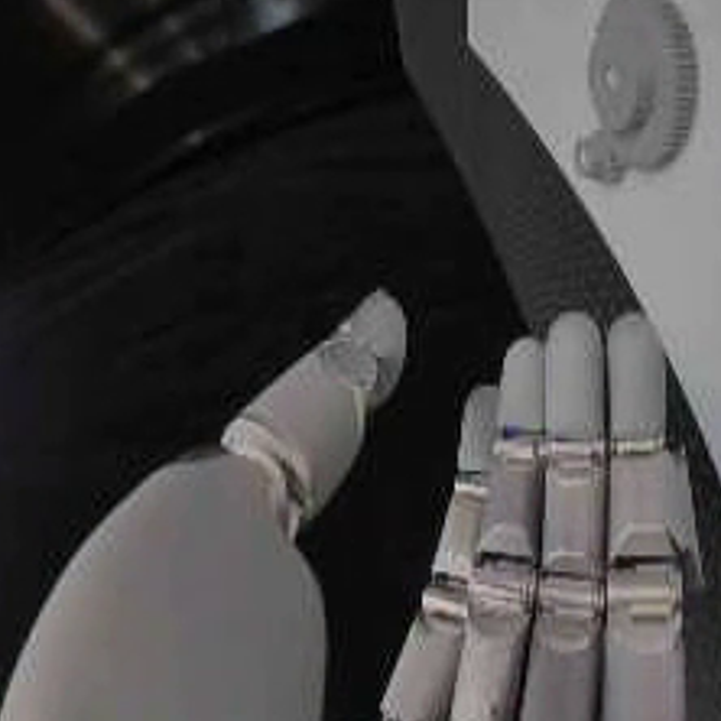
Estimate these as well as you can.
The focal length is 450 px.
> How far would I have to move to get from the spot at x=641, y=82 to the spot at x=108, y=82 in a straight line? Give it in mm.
about 1436 mm
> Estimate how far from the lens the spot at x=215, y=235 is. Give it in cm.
about 115.6 cm
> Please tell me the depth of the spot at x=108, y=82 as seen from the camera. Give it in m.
about 1.144 m
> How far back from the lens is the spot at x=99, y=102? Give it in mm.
about 1175 mm
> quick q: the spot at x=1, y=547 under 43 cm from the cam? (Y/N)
N
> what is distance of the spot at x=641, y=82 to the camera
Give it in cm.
about 14.4 cm
